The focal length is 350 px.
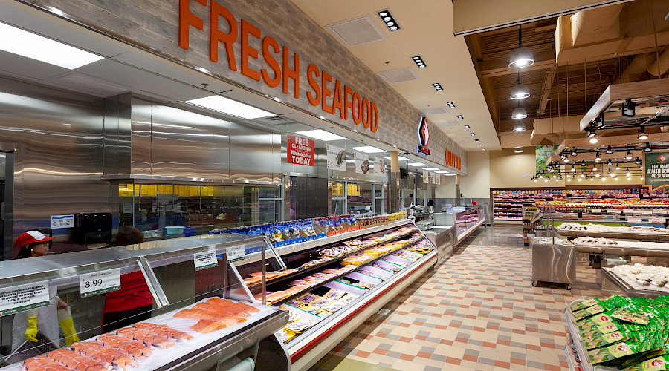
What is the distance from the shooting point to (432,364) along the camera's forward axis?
360cm

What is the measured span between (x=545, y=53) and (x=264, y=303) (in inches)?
342

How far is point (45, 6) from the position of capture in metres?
2.00

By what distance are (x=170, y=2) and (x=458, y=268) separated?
7.84 m

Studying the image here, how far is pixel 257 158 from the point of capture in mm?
5660

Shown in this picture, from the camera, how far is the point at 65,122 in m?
3.65

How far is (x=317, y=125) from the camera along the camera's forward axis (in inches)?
205

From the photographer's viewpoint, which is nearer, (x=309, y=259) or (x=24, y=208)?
(x=24, y=208)

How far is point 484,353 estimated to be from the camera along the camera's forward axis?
12.6 ft

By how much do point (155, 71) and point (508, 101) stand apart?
43.7ft

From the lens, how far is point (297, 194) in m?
7.00

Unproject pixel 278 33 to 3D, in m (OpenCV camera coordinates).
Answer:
(-0.64, -1.75, 3.96)

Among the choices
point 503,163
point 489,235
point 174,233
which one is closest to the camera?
point 174,233

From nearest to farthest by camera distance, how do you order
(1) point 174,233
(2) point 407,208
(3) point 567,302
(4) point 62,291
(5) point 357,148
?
1. (4) point 62,291
2. (1) point 174,233
3. (3) point 567,302
4. (5) point 357,148
5. (2) point 407,208

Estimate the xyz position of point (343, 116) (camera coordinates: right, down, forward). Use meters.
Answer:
(0.13, -1.09, 5.43)

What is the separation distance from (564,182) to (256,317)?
2145 centimetres

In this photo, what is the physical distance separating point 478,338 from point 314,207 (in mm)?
4193

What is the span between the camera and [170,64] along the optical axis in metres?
2.82

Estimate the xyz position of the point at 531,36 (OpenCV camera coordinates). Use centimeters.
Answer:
(428, -323, 751)

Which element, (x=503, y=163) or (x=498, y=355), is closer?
(x=498, y=355)

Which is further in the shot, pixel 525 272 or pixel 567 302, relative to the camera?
pixel 525 272

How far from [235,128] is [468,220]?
10.7 metres

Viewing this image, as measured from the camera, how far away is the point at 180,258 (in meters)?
2.13
